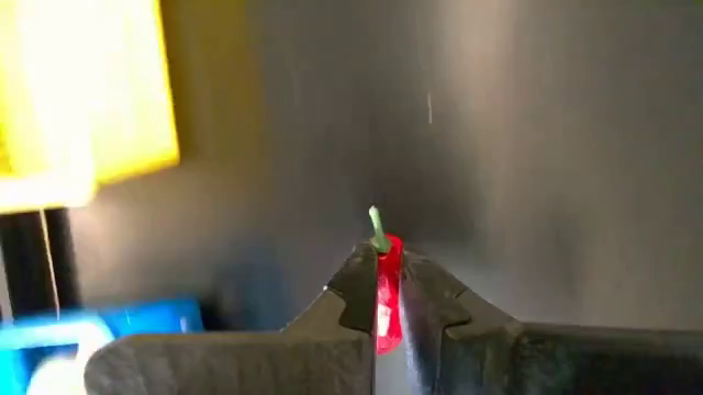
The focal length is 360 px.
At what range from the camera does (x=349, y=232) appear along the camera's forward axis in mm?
144

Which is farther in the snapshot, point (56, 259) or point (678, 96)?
point (56, 259)

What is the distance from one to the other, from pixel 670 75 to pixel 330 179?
4.78 inches

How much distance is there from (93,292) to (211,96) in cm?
11.5

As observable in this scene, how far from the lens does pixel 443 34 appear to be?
0.424 ft

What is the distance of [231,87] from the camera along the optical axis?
148 mm

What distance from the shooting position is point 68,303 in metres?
0.177

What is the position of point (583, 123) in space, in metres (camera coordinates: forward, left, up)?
(0.122, -0.080, 0.027)

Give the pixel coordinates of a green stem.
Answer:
(380, 233)

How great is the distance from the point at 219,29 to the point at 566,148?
0.143 meters

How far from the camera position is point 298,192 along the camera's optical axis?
14.7 cm

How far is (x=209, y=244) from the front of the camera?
158 millimetres

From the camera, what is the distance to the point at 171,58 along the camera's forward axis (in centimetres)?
15.3

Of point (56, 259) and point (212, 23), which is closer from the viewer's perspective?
point (212, 23)

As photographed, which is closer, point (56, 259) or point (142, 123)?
point (142, 123)

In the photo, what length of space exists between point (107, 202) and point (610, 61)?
215mm

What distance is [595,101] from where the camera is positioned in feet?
0.397

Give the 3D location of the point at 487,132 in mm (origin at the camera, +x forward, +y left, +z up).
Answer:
(129, -49, 25)
